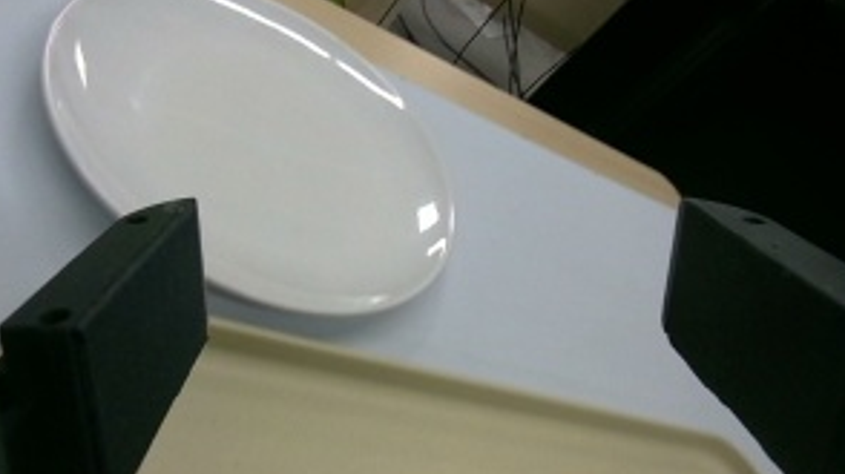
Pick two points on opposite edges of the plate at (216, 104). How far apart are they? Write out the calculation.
Physical size ≈ 19.6 cm
Edges: (66, 9), (435, 278)
Size in pixels = √((435 − 66)² + (278 − 9)²) = 457 px
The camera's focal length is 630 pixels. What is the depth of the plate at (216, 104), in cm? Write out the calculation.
Depth = focal length × physical size / size in pixels = 630 × 19.6 / 457 = 27.0 cm
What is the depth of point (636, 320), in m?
0.410
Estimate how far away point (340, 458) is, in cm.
21.8
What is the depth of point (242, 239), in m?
0.254
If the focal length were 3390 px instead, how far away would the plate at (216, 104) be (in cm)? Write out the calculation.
Depth = focal length × physical size / size in pixels = 3390 × 19.6 / 457 = 145.4 cm
